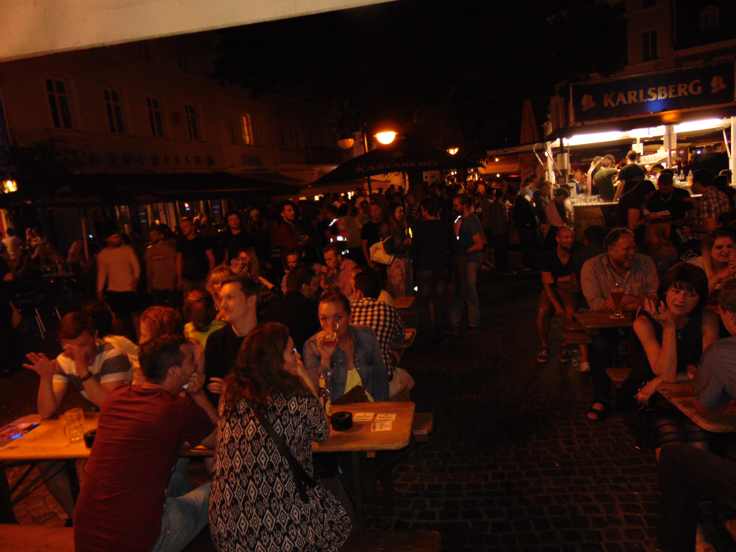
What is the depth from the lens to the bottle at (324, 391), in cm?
256.2
